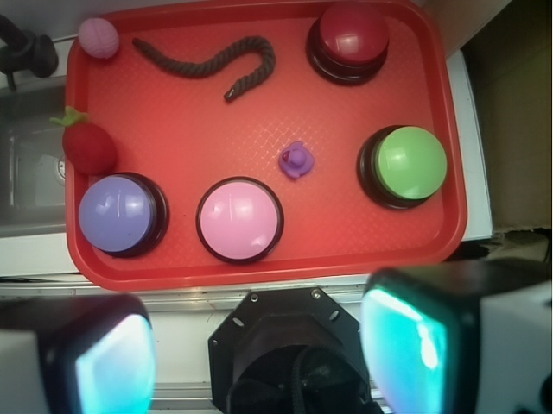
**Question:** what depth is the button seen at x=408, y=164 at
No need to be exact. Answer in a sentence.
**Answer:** In camera coordinates, the button seen at x=408, y=164 has a depth of 27 cm.

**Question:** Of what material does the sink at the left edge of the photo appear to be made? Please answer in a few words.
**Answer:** Metal, likely stainless steel

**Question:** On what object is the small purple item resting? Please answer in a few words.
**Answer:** On the red tray

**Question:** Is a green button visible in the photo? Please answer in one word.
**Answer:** Yes

